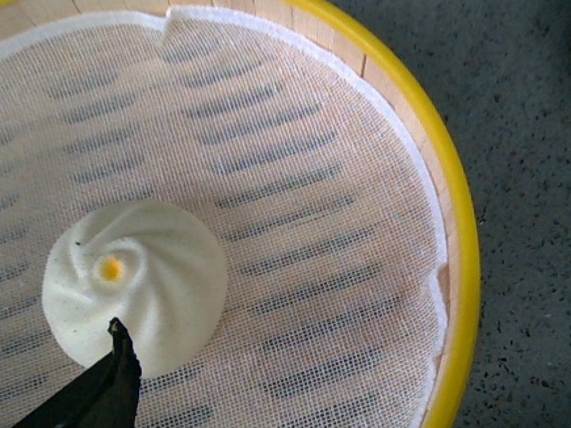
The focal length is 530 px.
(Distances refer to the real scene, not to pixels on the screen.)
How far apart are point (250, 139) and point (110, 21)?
0.069 m

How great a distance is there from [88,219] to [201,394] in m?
0.066

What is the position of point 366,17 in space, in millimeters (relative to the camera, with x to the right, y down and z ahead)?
(39, -93, 255)

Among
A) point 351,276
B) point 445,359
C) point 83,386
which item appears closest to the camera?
point 83,386

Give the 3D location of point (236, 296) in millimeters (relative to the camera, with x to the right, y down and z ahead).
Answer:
(-17, 29, 182)

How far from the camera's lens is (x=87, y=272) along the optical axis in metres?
0.150

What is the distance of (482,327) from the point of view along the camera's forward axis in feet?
0.655

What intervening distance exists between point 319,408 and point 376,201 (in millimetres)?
75

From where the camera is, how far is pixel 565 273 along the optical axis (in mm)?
205

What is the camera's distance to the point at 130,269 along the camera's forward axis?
14.9 centimetres

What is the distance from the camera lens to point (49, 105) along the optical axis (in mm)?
211

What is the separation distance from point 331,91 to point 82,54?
0.099 metres

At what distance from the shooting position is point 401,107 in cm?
17.5

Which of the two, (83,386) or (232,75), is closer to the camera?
(83,386)

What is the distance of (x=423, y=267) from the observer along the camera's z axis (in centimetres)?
17.5

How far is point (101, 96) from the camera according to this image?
214 millimetres

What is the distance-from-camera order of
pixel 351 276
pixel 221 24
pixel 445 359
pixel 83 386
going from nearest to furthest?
pixel 83 386 < pixel 445 359 < pixel 351 276 < pixel 221 24

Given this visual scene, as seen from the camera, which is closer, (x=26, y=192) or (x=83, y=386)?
(x=83, y=386)

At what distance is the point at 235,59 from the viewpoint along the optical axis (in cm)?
21.3

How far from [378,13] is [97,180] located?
152 mm

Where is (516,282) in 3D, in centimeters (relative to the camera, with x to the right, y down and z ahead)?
(9.3, 2.8, 20.5)

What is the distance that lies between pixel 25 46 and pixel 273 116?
9.6cm

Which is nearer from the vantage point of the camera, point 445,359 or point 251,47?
point 445,359
